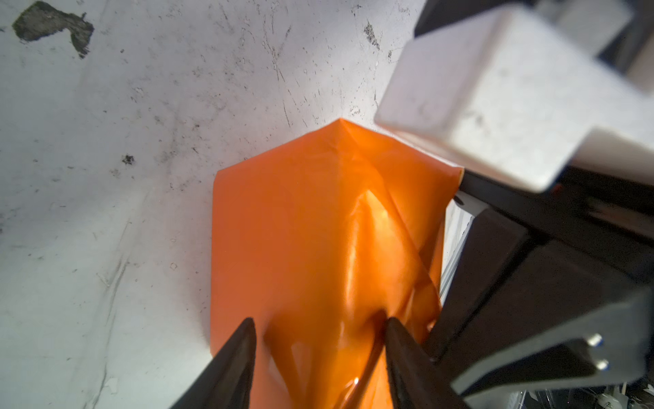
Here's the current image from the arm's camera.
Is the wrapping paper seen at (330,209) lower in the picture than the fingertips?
no

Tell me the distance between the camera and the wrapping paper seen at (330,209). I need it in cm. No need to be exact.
approximately 8cm

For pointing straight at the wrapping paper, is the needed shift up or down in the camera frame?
up

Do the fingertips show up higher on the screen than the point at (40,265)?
no

